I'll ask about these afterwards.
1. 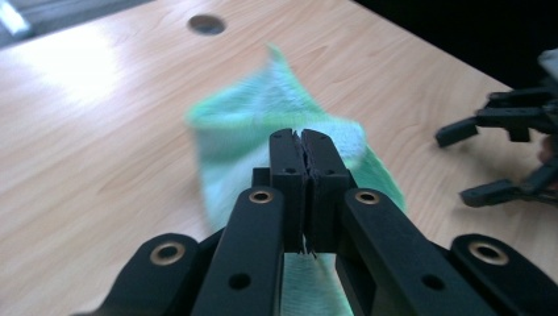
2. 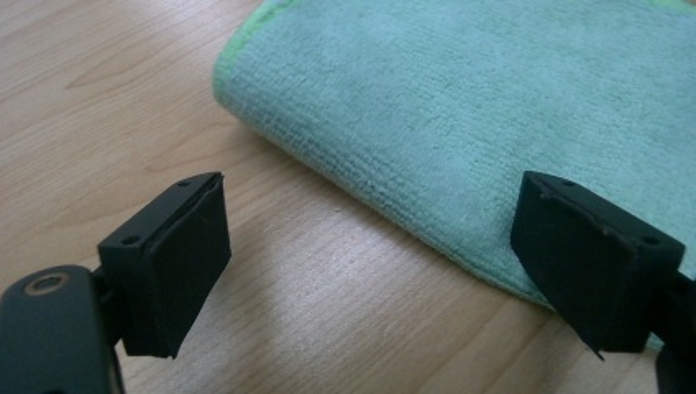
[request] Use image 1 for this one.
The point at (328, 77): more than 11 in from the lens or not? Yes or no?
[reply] yes
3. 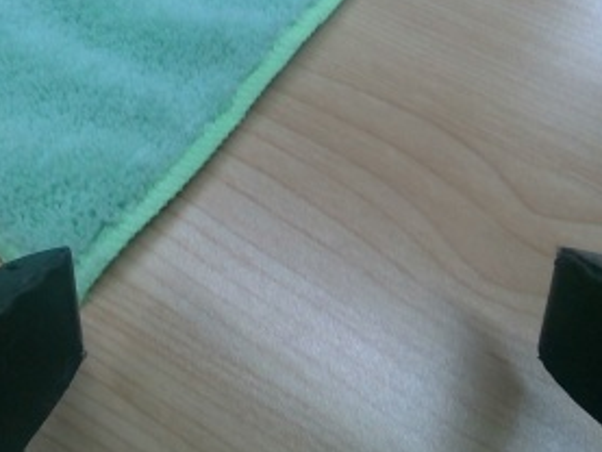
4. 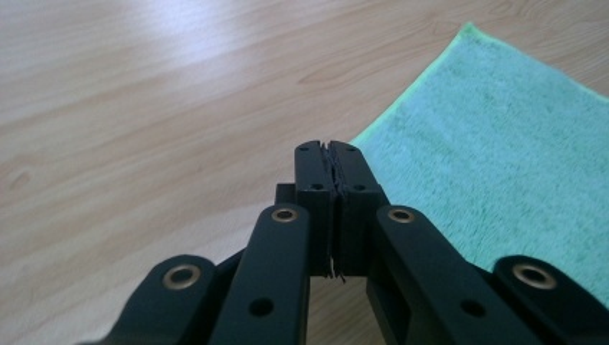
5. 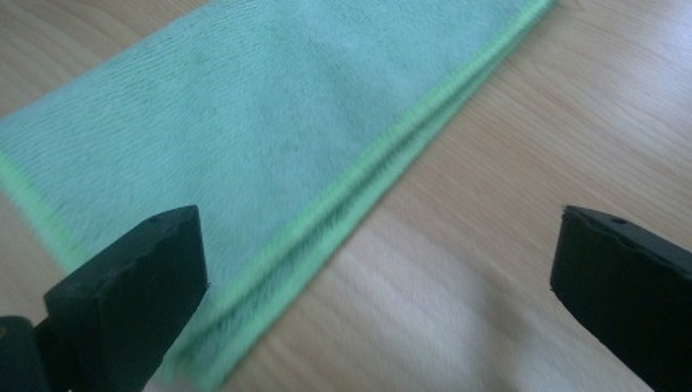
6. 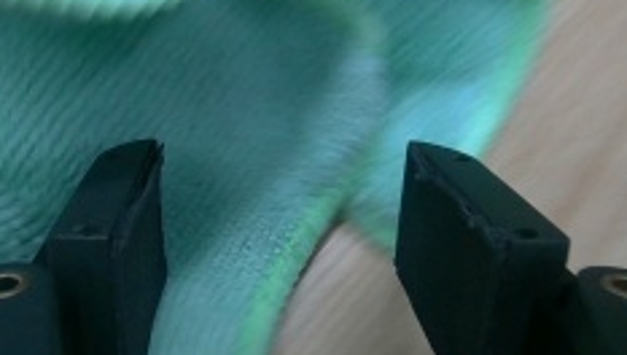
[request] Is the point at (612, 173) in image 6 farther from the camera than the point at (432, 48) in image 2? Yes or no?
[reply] yes
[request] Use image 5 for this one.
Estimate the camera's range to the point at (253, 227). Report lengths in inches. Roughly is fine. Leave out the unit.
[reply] 5
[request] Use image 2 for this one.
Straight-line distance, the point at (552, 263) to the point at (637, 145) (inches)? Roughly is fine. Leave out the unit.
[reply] 2
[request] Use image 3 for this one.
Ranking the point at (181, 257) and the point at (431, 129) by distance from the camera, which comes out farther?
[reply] point at (431, 129)
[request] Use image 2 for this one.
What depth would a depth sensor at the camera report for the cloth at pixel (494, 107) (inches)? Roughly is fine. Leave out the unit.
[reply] 4
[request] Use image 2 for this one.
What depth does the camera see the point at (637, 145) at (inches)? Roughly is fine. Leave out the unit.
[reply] 4
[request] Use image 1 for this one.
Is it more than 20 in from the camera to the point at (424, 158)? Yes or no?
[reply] no
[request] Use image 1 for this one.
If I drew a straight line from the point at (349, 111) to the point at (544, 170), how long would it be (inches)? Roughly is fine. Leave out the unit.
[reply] 7
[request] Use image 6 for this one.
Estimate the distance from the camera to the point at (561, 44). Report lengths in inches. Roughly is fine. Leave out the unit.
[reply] 7
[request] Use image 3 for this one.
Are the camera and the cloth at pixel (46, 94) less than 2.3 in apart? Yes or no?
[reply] no
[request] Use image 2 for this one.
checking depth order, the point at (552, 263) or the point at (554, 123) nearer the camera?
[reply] point at (552, 263)
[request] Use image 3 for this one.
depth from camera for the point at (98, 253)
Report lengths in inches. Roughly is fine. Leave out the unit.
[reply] 4
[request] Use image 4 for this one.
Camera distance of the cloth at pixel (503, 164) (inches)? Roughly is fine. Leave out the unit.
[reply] 7
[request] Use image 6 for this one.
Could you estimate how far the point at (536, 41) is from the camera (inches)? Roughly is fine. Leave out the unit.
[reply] 6
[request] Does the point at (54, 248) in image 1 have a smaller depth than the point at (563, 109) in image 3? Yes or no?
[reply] no
